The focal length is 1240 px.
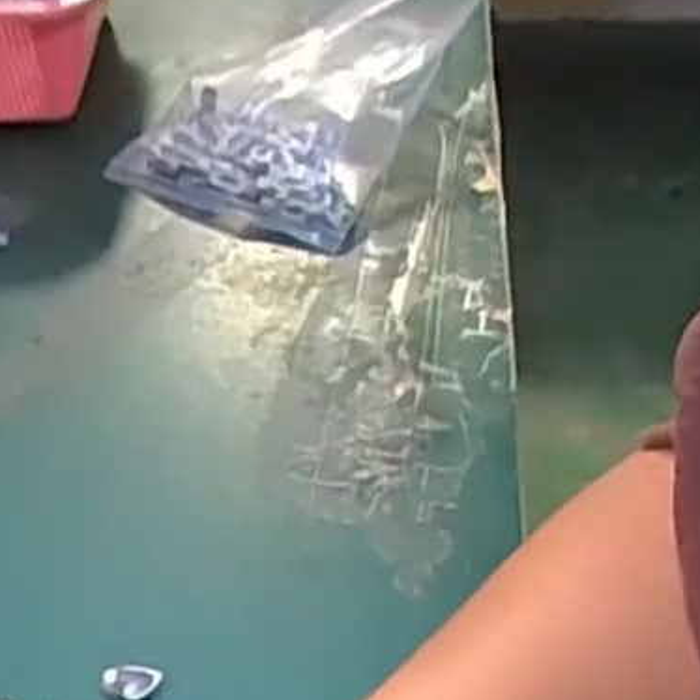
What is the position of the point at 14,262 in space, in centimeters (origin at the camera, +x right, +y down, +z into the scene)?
(-16.2, -4.1, 59.9)

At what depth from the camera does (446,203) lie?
62.9 centimetres

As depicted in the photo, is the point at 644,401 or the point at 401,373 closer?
the point at 401,373

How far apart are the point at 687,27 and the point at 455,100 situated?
1612 mm

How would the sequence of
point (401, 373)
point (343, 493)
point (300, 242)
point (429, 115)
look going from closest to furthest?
point (343, 493), point (401, 373), point (300, 242), point (429, 115)

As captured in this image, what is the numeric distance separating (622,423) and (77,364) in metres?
1.131

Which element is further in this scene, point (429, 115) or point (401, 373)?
point (429, 115)

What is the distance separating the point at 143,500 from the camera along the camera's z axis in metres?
0.477

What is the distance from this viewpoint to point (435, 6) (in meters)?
0.678

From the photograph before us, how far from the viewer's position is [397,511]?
1.519 ft

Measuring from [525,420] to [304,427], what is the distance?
1.056m

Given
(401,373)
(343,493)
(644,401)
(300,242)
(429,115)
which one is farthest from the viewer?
(644,401)

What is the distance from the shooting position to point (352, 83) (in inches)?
27.16

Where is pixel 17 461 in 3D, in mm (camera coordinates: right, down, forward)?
(-135, 45, 495)

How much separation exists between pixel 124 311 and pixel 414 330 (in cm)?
13.2

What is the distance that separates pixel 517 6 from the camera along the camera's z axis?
7.173ft

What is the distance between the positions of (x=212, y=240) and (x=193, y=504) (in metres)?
0.174

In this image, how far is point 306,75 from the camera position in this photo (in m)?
0.672

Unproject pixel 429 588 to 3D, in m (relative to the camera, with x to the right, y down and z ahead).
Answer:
(0.028, 0.085, 0.438)

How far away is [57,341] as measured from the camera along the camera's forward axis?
0.548 meters

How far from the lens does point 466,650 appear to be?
30.6cm

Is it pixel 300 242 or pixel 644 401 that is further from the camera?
pixel 644 401

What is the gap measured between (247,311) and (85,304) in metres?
0.076
